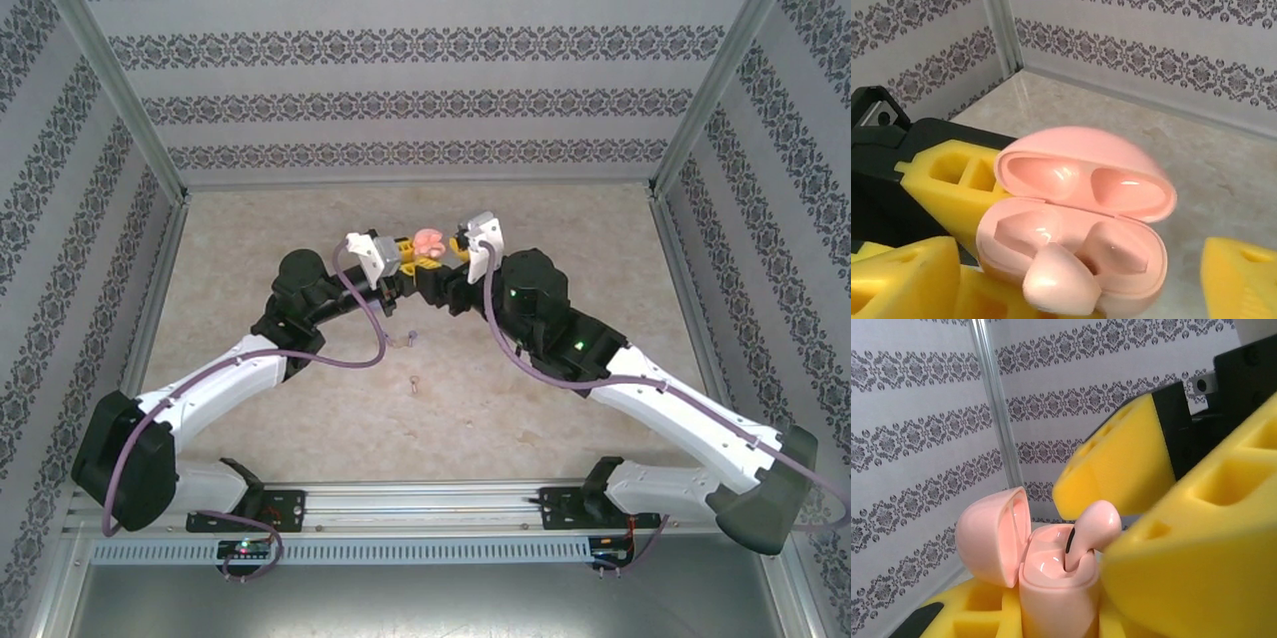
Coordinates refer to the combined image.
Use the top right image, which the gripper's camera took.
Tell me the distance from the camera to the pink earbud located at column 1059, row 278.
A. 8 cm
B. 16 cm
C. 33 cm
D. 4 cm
A.
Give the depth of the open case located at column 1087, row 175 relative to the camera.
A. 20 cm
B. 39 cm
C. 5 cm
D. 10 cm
D.
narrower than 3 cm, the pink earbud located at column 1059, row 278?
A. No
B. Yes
B.
